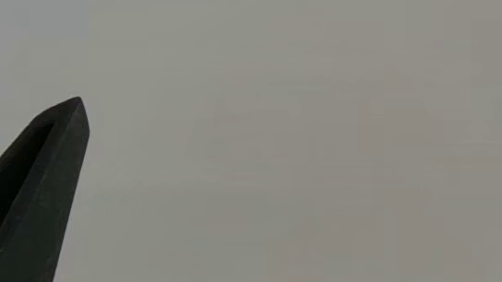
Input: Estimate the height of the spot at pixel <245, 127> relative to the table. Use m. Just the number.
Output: 0.00
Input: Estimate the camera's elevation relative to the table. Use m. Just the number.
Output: 0.17
